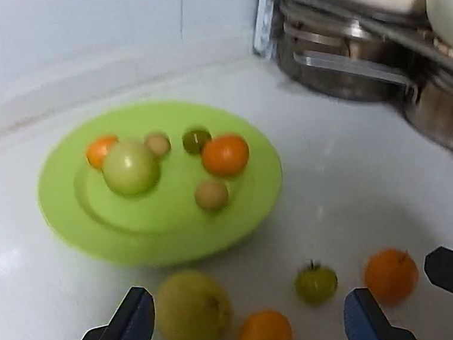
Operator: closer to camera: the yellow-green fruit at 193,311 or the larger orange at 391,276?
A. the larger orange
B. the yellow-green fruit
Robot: B. the yellow-green fruit
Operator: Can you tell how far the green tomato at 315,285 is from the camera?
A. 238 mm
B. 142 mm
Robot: A. 238 mm
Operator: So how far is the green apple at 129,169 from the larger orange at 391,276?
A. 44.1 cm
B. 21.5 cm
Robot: B. 21.5 cm
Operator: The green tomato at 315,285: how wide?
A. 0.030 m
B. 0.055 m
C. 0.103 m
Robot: A. 0.030 m
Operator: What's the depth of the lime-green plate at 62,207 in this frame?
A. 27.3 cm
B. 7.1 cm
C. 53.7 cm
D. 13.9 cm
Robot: A. 27.3 cm
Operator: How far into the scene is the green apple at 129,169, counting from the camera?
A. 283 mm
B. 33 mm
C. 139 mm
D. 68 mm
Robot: A. 283 mm
